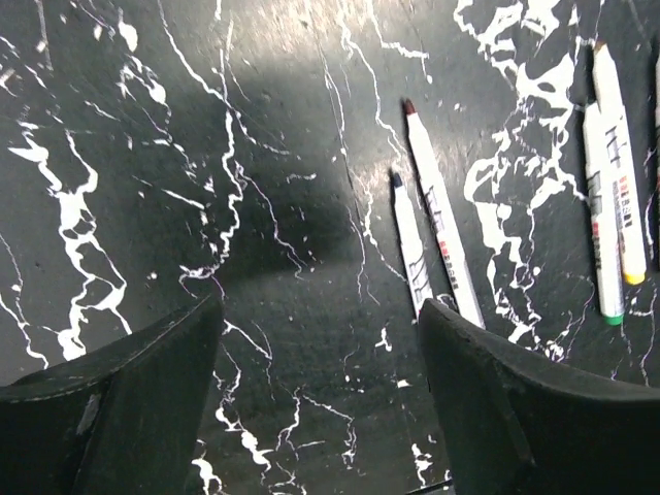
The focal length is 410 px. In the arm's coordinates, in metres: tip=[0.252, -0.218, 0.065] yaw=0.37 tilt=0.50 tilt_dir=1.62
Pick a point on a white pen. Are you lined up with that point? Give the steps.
White pen: at (605, 79)
Where the gripper would land: (302, 249)
Gap right in the picture ≈ 0.137 m
Gap up in the picture ≈ 0.076 m
Picture right, in the arm's axes = (cos(yaw), sin(yaw)) = (cos(0.37), sin(0.37)) = (0.932, 0.362)
Picture up, in the arm's axes = (-sin(yaw), cos(yaw)) = (-0.362, 0.932)
Move = gap right × picture right + gap up × picture up = 0.137 × (0.932, 0.362) + 0.076 × (-0.362, 0.932) = (0.100, 0.120) m
New position = tip + move = (0.252, -0.218) + (0.100, 0.120) = (0.352, -0.098) m
Length of the move = √(0.100² + 0.120²) = 0.156 m
Lined up (within 0.02 m)? 0.156 ≥ 0.02, so no
